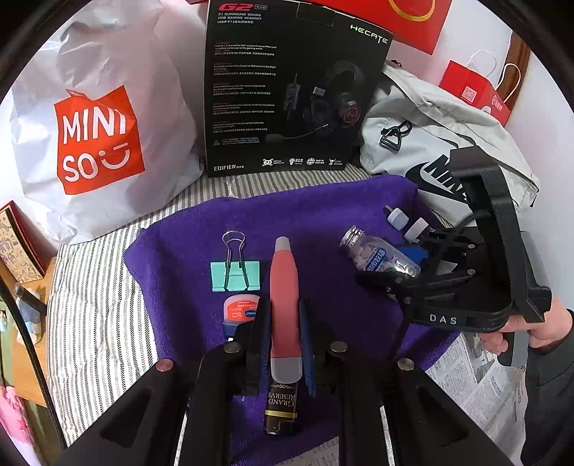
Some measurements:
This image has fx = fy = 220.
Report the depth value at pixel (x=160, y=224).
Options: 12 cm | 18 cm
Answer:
18 cm
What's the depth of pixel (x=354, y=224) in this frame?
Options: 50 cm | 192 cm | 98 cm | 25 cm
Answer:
25 cm
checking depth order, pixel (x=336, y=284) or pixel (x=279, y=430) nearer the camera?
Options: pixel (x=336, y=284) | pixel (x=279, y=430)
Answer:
pixel (x=279, y=430)
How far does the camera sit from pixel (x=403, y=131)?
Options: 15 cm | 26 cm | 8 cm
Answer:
26 cm
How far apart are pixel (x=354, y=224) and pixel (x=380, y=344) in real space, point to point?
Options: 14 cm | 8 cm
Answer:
14 cm
